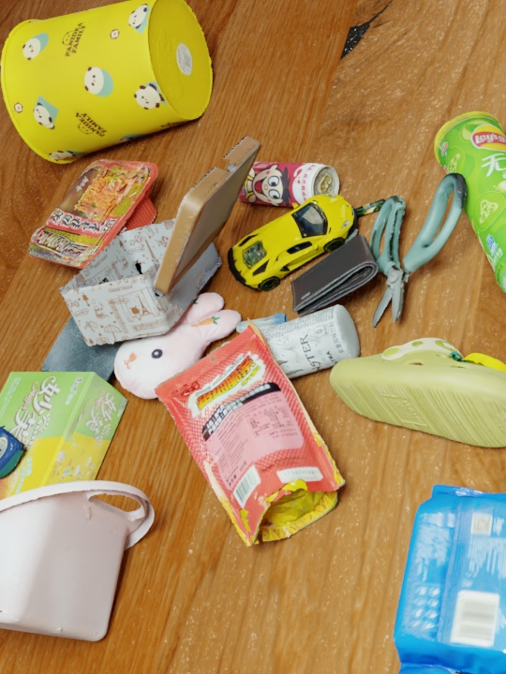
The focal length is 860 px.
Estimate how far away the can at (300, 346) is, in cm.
88.9
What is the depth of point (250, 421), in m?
0.787
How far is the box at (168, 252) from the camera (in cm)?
99.3
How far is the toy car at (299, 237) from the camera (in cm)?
98.5
